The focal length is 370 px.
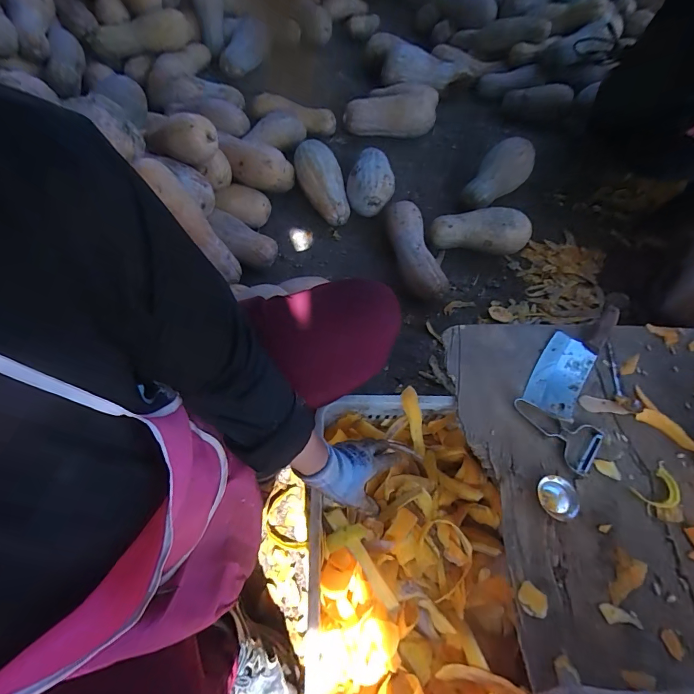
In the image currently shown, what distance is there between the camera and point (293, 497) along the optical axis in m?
0.81

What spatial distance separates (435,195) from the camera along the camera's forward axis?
1316mm

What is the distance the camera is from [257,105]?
1.35 metres

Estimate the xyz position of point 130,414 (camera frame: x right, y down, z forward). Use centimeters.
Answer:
(-13.8, 4.3, 23.5)

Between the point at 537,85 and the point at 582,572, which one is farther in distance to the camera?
the point at 537,85

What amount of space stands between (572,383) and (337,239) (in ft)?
2.73

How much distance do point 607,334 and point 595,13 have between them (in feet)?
4.84

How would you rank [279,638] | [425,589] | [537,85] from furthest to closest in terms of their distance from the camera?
[537,85], [279,638], [425,589]

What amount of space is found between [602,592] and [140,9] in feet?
8.08

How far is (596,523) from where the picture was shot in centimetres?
55.1

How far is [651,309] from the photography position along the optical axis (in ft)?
3.73

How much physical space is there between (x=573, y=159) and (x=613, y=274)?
425mm

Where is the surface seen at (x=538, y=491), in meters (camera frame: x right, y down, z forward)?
(0.294, 0.222, 0.567)

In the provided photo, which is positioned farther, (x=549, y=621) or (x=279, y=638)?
(x=279, y=638)

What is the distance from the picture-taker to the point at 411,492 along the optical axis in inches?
23.97

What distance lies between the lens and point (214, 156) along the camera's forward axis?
1.04 meters

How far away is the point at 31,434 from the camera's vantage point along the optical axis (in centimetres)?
19.3

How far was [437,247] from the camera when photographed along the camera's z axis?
1.17 metres

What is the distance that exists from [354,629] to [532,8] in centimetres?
188.6

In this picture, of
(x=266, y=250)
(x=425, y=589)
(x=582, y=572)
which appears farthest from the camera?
(x=266, y=250)

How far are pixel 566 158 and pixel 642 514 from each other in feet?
3.99

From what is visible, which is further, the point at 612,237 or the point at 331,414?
the point at 612,237

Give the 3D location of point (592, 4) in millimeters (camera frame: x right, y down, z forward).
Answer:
(889, -1239, 1334)
